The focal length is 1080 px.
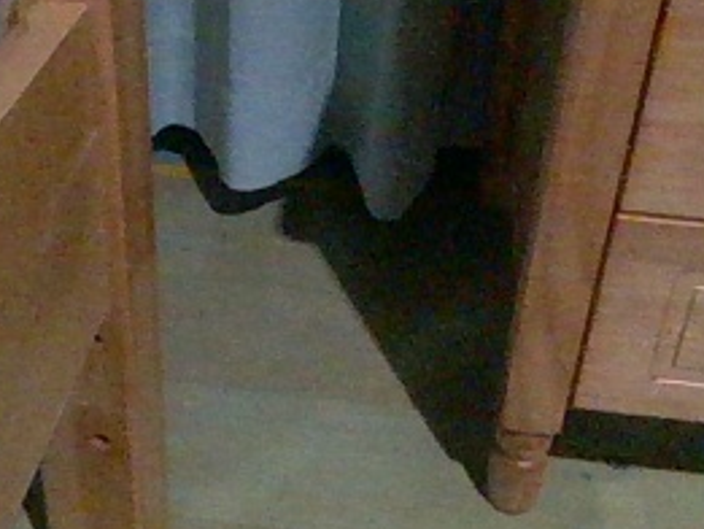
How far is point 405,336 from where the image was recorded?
86.0 centimetres

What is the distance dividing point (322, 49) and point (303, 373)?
0.870 feet

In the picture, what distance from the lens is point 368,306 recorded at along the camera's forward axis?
0.89 meters

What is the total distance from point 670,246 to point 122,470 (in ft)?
1.04

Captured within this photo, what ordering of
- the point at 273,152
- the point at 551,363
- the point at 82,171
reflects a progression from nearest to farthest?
the point at 82,171 → the point at 551,363 → the point at 273,152

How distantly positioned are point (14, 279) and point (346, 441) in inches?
16.93

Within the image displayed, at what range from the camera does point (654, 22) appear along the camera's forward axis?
49.0 centimetres

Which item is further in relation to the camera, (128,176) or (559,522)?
(559,522)

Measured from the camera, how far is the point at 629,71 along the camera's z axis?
1.656 feet

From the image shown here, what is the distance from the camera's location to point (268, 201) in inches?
38.99

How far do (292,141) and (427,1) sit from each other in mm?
178

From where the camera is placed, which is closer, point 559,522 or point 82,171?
point 82,171

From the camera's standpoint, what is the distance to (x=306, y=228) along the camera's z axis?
3.163 feet

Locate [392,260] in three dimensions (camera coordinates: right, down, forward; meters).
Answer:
(0.033, -0.005, 0.933)

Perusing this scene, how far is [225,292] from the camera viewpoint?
2.897 feet

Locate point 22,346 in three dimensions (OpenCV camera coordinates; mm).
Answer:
(-119, 30, 386)

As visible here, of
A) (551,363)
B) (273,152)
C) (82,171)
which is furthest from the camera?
(273,152)

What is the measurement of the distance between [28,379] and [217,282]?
1.628ft

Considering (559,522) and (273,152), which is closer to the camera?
(559,522)

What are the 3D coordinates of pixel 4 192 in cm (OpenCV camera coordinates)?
(-11.7, -2.4, 35.4)

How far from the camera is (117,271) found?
502mm

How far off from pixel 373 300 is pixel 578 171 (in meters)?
0.37

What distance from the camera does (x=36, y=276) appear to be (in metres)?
0.39
